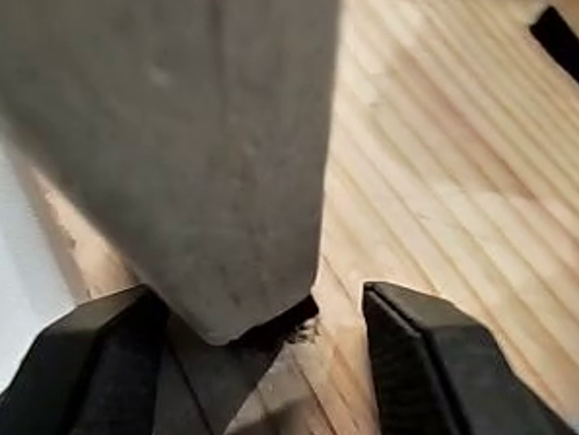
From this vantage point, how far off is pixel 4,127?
Roughly 4.5 cm.
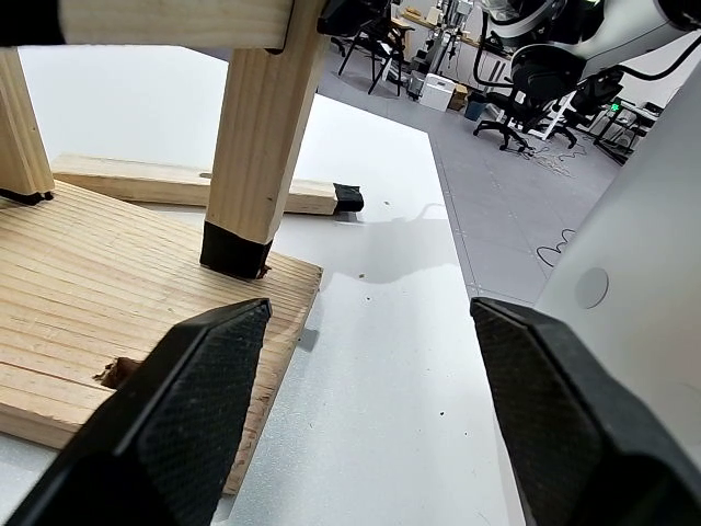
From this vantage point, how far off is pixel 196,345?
Roughly 6.4 cm.
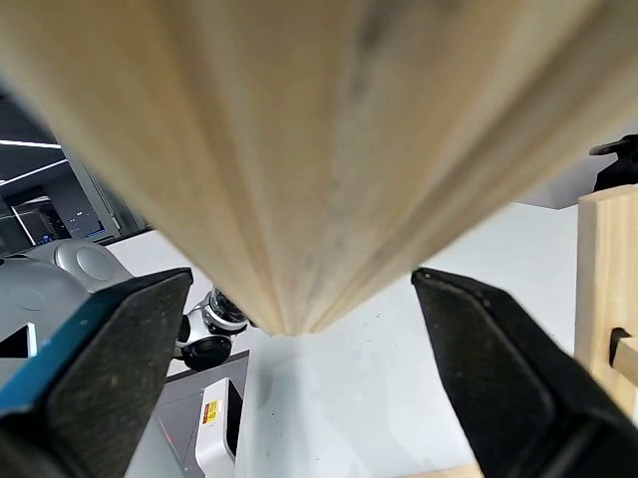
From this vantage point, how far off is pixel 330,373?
Roughly 46.1 cm.
